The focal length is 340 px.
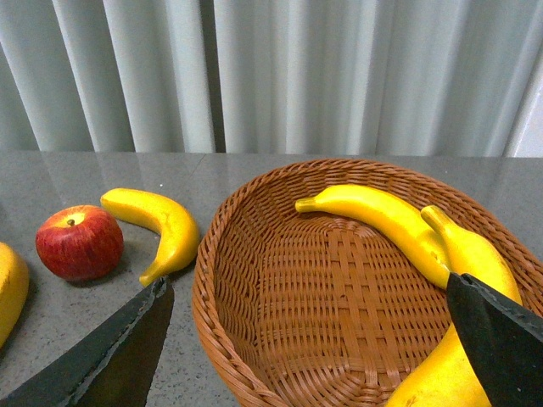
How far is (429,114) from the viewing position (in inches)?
23.37

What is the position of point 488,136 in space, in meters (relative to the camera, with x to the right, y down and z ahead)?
(0.398, -0.130, 0.615)

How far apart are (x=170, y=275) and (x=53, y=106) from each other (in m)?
0.489

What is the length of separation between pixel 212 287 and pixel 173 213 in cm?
16.4

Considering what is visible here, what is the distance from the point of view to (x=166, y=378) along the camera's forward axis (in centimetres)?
24.4

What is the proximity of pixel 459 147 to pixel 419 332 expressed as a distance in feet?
1.594

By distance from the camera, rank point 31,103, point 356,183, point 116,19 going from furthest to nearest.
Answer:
point 31,103 → point 116,19 → point 356,183

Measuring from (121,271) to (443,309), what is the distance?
30.6 centimetres

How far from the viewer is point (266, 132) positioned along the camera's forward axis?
646mm

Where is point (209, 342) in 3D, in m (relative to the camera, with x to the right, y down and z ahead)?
(-0.035, 0.077, 0.190)

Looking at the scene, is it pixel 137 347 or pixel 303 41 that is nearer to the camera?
pixel 137 347

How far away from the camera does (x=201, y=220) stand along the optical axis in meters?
0.431

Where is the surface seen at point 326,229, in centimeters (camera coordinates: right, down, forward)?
(6.1, 2.5, 38.2)

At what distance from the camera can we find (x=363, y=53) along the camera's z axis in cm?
55.1

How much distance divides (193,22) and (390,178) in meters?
0.396

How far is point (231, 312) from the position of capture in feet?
0.827

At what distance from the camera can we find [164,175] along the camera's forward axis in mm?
549

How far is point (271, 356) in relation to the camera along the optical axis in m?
0.244

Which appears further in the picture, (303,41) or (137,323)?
(303,41)

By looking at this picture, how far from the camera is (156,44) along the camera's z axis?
58.3 centimetres

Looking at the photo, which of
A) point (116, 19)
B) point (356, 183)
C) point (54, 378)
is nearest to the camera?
point (54, 378)

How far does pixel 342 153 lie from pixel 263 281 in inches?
15.98

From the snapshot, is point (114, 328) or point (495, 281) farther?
point (495, 281)
